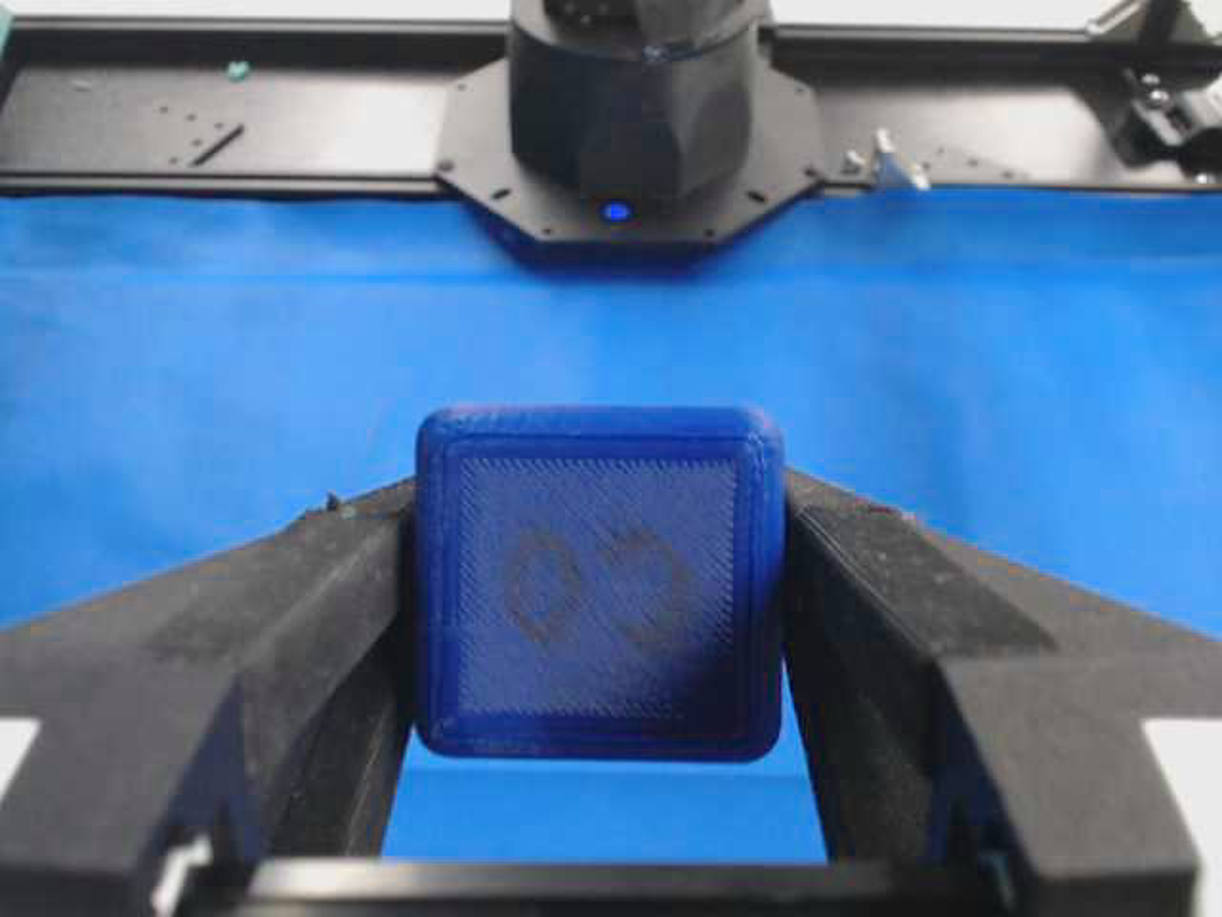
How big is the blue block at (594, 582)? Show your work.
True size ≈ 4.1 cm
Edges: (415, 580), (778, 585)
Size in pixels = sqrt((778 - 415)^2 + (585 - 580)^2) = 363 px
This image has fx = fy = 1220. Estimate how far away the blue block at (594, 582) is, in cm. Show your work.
Distance = focal length * true size / size in pixels = 1220 * 4.1 / 363 = 13.8 cm
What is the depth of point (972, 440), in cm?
52.1
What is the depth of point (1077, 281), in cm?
59.2
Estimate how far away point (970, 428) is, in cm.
52.5
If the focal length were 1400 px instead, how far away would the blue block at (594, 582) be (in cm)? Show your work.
Distance = focal length * true size / size in pixels = 1400 * 4.1 / 363 = 15.8 cm
